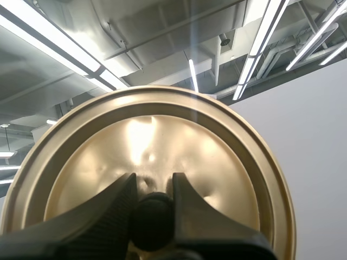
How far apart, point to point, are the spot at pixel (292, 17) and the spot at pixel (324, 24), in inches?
Approximately 17.1 inches.
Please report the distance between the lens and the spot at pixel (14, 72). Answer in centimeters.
220.1 centimeters or so.
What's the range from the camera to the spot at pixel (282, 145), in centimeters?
Its depth is about 81.7 centimeters.
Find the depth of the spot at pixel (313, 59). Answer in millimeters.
3741 millimeters, roughly.
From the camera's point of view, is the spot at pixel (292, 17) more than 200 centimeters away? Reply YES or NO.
YES
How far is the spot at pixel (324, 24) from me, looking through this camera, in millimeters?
That's 2573 millimeters.
